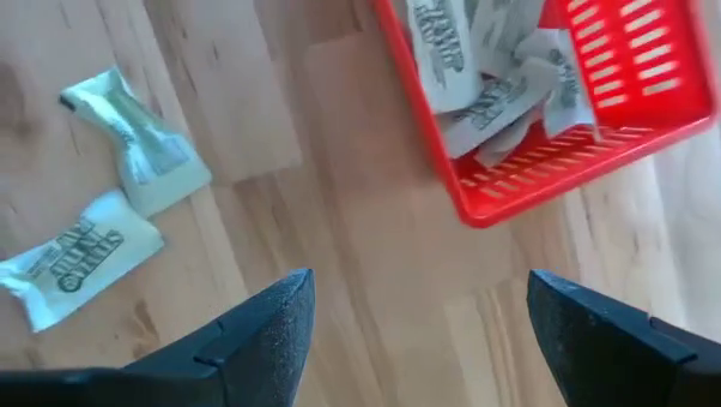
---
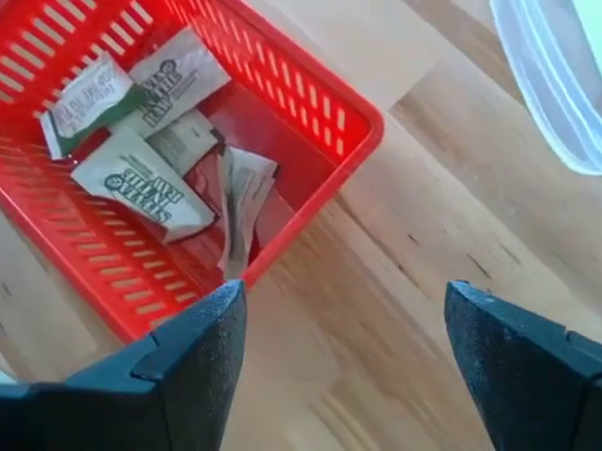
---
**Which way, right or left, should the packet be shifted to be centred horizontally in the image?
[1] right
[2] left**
[1]

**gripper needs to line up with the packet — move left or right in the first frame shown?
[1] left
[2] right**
[1]

